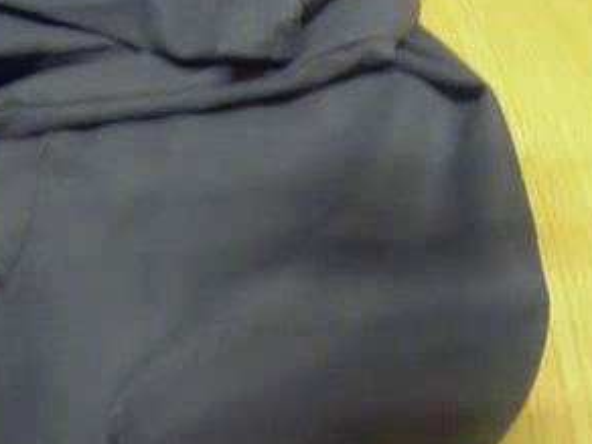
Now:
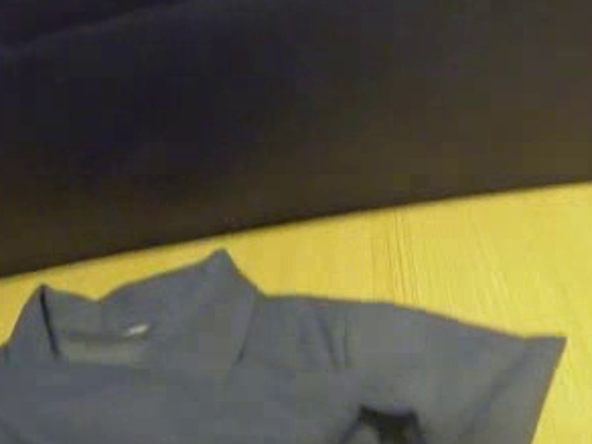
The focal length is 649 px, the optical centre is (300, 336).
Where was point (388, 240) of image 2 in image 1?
out of view
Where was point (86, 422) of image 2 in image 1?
out of view
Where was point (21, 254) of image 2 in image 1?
out of view
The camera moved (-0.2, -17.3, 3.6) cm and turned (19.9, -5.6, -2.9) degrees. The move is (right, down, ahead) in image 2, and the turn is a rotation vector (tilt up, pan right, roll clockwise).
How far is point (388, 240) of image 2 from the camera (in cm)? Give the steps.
In image 1: out of view, so can't triangulate
Estimated depth: about 51.7 cm
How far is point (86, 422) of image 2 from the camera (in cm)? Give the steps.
In image 1: out of view, so can't triangulate
Estimated depth: about 35.5 cm
